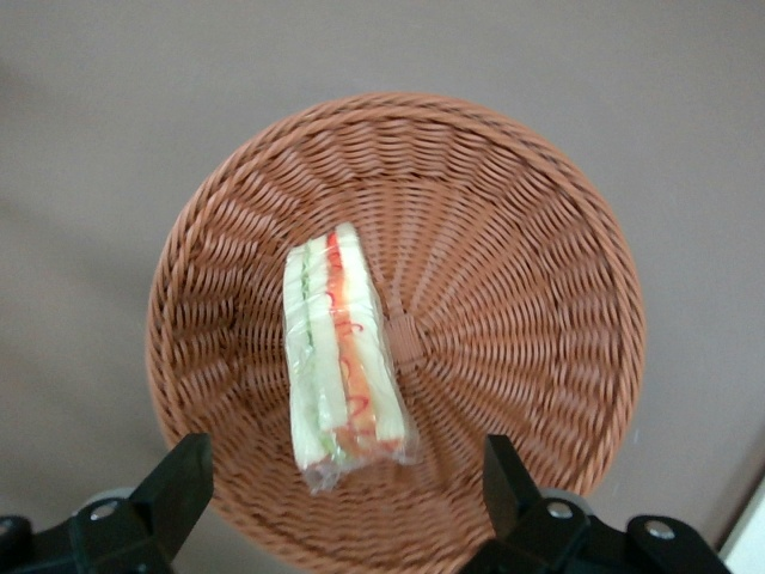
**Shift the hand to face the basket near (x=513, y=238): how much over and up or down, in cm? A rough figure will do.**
right by 10, up by 6

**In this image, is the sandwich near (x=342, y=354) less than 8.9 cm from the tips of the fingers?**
Yes

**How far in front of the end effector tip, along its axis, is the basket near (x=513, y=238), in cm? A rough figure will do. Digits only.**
16

